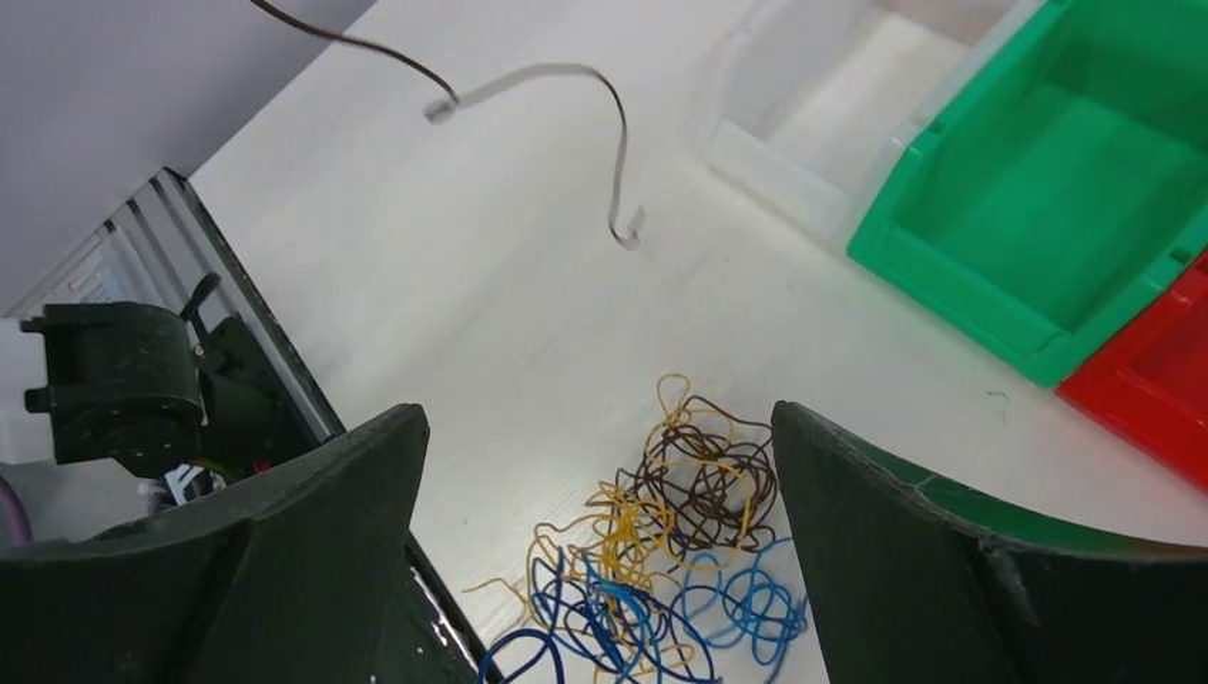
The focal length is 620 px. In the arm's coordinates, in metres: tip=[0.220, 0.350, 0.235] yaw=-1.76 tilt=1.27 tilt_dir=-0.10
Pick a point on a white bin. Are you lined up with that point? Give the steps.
White bin: pixel (845, 70)
Where the gripper would land if lowered vertically: (709, 508)
Error right in the image ~ 0.110 m
Error up in the image ~ 0.280 m
Image right, in the arm's axes = (cos(yaw), sin(yaw)) = (cos(-1.76), sin(-1.76)) = (-0.188, -0.982)
Image up, in the arm's axes = (-sin(yaw), cos(yaw)) = (0.982, -0.188)
Move = error right * image right + error up * image up = 0.110 * (-0.188, -0.982) + 0.280 * (0.982, -0.188) = (0.254, -0.161) m
Target = tip + move = (0.220, 0.350) + (0.254, -0.161) = (0.474, 0.189) m
Length of the move = sqrt(0.254**2 + (-0.161)**2) = 0.301 m
Lined up (within 0.02 m)? 0.301 >= 0.02, so no
